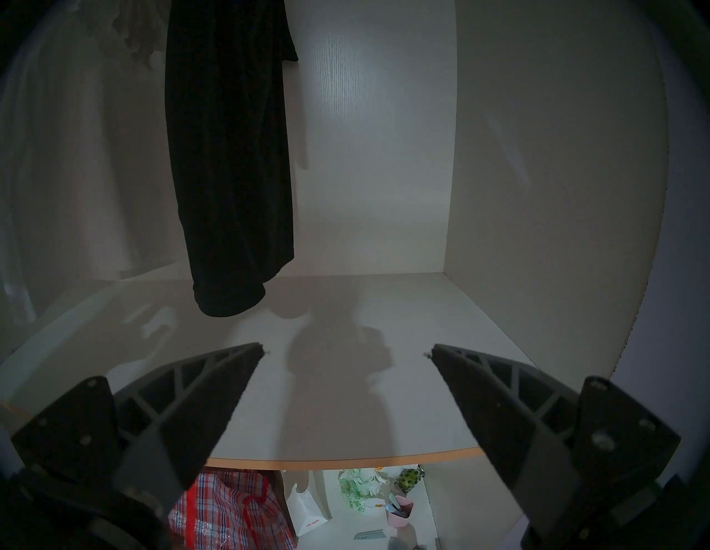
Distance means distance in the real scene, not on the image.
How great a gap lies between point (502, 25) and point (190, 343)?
80.4cm

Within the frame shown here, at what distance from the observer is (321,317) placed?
21.62 inches

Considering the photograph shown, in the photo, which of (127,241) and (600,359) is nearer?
(600,359)

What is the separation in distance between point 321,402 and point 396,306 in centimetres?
29.7

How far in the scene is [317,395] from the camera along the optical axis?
35.4 centimetres

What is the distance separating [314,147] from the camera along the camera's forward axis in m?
0.62

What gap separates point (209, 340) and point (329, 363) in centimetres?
23.0

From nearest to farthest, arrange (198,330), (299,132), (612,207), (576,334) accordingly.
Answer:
(612,207), (576,334), (198,330), (299,132)

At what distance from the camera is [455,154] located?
64.3 centimetres

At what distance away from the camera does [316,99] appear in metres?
0.58

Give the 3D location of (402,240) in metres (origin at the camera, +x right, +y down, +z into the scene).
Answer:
(0.140, -0.088, 0.721)

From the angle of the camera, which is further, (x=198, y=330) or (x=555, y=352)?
(x=198, y=330)

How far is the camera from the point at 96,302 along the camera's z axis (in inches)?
23.69

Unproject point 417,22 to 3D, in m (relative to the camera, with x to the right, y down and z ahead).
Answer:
(0.154, -0.580, 0.527)

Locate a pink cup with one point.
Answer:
[399, 509]

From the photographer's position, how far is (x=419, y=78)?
57.9 cm

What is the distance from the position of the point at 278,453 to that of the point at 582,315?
0.40 m

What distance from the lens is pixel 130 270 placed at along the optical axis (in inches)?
28.40
